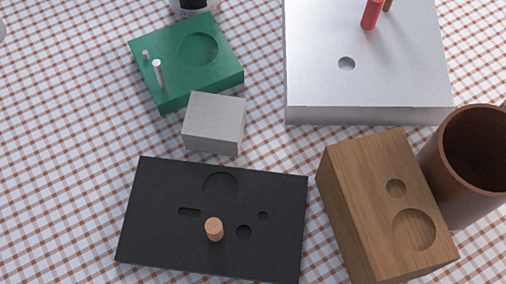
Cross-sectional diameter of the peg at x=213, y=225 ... 0.5 inches
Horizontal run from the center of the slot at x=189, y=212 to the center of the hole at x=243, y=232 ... 1.9 inches
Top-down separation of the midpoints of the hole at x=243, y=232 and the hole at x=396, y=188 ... 4.3 inches
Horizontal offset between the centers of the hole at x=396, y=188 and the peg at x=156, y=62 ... 8.2 inches
